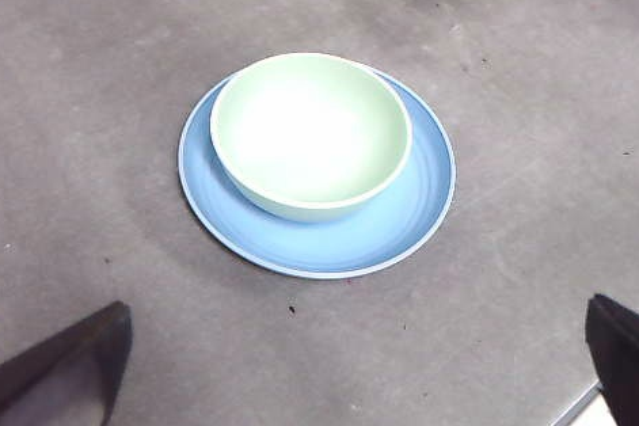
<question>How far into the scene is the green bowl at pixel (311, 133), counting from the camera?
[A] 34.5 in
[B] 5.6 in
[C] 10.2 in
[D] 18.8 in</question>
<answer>[D]</answer>
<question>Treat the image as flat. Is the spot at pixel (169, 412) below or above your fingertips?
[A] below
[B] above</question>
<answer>[A]</answer>
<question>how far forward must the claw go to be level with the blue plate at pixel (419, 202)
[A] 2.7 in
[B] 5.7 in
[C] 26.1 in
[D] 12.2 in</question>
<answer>[D]</answer>
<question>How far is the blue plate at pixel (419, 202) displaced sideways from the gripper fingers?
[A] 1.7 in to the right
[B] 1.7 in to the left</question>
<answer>[A]</answer>
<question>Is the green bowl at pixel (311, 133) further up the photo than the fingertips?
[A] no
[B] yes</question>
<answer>[B]</answer>
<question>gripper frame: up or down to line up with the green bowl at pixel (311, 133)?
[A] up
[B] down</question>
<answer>[B]</answer>
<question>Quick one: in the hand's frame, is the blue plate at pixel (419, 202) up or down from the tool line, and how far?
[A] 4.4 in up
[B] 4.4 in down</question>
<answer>[B]</answer>
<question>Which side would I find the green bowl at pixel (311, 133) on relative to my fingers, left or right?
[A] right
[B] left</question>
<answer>[B]</answer>
